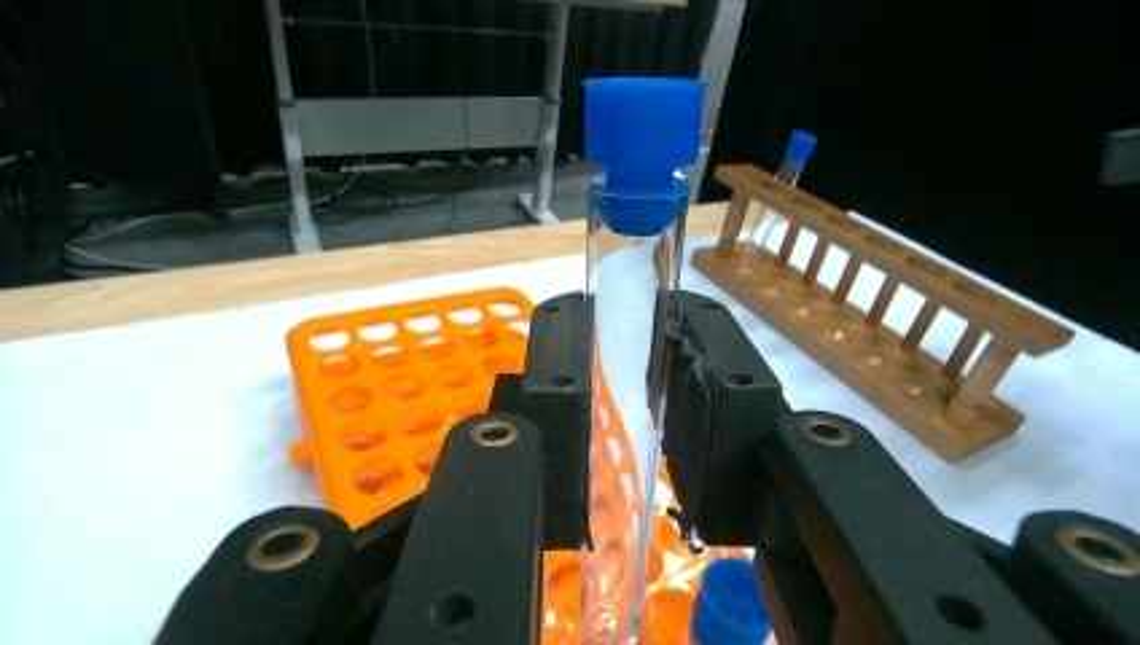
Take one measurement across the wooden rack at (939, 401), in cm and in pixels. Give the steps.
Actual span ≈ 8.8 cm
Edges: (833, 368), (900, 242)
Span in pixels = √((900 - 833)² + (368 - 242)²) = 143 px
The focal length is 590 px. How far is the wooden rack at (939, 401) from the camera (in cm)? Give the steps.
Distance = focal length · actual span / span in pixels = 590 · 8.8 / 143 = 36.3 cm
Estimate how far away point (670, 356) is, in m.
0.08
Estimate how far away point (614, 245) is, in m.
0.07
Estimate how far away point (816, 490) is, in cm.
6.1
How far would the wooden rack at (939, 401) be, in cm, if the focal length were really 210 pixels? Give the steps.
Distance = focal length · actual span / span in pixels = 210 · 8.8 / 143 = 12.9 cm
